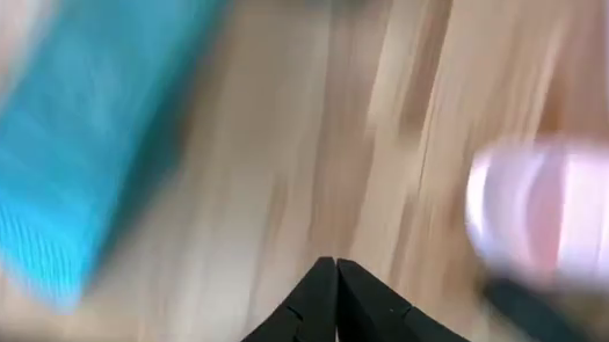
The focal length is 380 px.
Q1. If the end effector travels 0.4 m straight along where it's pointed, does it stop short of the pink slide located at (572, 203)?
A1. no

Q2. If the end effector travels 0.2 m straight along where it's pointed, does it stop short of the teal slide located at (77, 151)?
A2. no

Q3. The gripper should point straight at the teal slide located at (77, 151). How far must it move in each in-plane direction, in m?
A3. left 0.156 m, up 0.012 m

